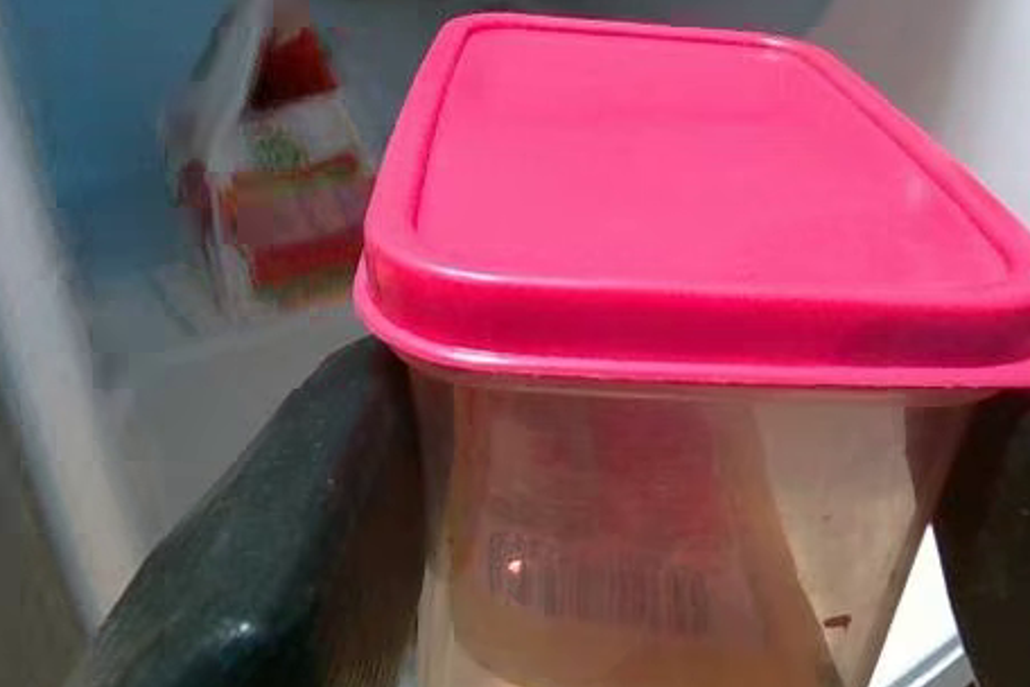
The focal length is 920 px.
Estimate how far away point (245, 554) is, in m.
0.061
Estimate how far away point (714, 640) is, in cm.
10.2
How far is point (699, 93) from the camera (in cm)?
13.1
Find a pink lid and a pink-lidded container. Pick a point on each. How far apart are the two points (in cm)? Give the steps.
Pink lid: pixel (622, 202), depth ≈ 9.2 cm
Pink-lidded container: pixel (701, 308), depth ≈ 7.2 cm
Difference across the image ≈ 1.2 cm
Depth difference = 9.2 − 7.2 = 2.0 cm
Distance = √(difference across the image² + depth difference²) = √(1.2² + 2.0²) = 2.3 cm
